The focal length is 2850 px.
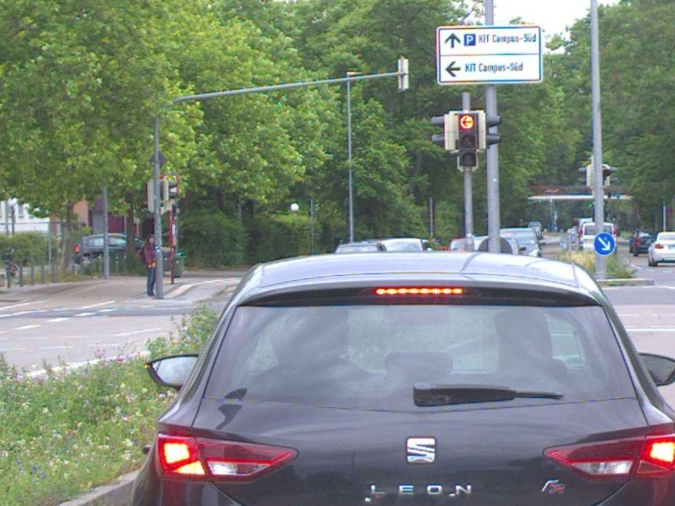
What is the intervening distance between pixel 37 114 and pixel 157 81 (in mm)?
4456

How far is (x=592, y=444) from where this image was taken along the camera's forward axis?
7.55 meters

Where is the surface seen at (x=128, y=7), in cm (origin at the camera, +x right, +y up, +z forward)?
(-556, 651, 7633)

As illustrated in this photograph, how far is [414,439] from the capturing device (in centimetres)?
757

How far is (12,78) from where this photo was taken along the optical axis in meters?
76.7

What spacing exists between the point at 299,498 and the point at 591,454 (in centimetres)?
78

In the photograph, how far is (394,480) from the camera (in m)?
7.60

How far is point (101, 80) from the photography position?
75.2 meters

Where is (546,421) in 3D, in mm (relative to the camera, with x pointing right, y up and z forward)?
(562, -451, 7643)

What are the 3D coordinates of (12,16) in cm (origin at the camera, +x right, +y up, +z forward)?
(-854, 620, 7550)

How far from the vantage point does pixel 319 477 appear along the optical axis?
7597 mm

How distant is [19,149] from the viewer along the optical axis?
7616 cm

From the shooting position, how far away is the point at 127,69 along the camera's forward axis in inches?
3072

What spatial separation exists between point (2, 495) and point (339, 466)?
6625 mm

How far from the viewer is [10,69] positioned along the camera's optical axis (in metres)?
76.5
